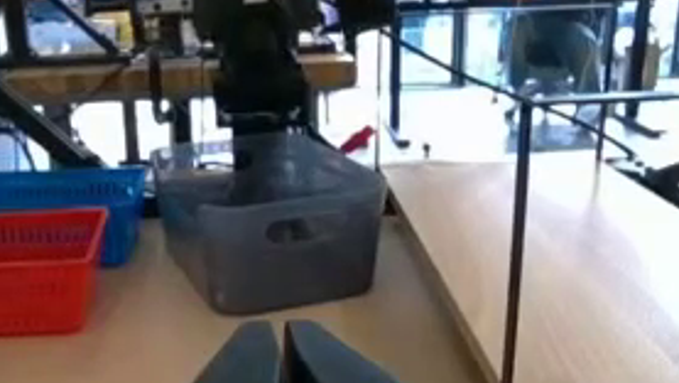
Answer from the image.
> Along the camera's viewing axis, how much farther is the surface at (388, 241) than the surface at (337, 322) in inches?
5.6
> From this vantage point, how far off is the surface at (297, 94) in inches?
28.3
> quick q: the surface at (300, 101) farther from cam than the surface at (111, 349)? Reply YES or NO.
YES
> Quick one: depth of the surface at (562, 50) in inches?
125.3
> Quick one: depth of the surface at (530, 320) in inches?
17.3
